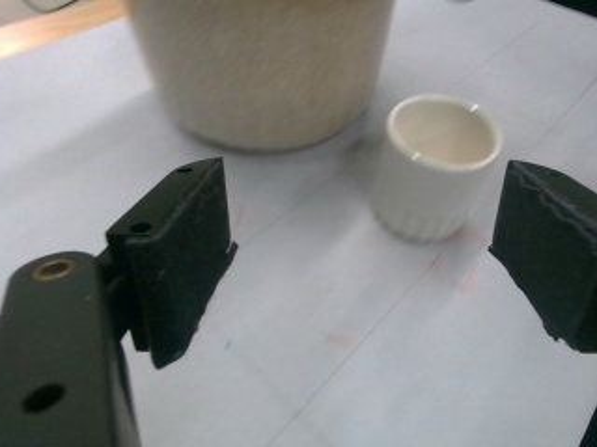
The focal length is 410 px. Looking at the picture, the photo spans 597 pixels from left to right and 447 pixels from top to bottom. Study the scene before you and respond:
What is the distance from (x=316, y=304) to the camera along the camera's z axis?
0.747 feet

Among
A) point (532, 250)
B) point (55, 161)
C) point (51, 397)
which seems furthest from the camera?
point (55, 161)

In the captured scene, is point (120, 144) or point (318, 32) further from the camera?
point (120, 144)

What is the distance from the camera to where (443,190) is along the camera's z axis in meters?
0.211

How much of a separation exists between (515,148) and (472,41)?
166mm

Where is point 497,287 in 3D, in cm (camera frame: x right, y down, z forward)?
(11.9, 3.9, 23.2)

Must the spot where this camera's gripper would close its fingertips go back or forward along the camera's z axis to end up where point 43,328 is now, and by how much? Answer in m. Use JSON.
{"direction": "back", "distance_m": 0.044}

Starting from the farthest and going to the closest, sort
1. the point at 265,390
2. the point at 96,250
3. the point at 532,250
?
the point at 96,250 → the point at 265,390 → the point at 532,250

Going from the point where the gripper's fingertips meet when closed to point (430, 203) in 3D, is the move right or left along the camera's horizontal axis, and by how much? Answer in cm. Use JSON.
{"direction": "right", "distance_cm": 5.9}

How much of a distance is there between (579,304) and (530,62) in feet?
1.318

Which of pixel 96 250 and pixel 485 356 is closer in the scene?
pixel 485 356

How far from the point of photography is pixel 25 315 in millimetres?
65

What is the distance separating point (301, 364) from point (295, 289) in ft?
0.142

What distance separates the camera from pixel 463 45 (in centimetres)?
40.4

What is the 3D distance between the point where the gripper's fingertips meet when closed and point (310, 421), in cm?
12.8

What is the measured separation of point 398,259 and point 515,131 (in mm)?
173

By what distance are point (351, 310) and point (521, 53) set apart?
0.350 metres

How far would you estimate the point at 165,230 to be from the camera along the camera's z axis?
80 millimetres

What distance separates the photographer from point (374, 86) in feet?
0.975

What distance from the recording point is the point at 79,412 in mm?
49

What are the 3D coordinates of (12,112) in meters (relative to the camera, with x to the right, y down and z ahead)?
(-0.216, -0.084, 0.326)

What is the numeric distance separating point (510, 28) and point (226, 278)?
1.382 ft

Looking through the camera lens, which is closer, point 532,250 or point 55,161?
point 532,250

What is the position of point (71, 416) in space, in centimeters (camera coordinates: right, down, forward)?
(-2.6, 2.2, 4.9)

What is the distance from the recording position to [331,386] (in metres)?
0.199

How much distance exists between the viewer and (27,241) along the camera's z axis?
0.253m

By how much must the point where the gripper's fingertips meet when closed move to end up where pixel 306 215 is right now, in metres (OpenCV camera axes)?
(-0.009, -0.001, 0.161)
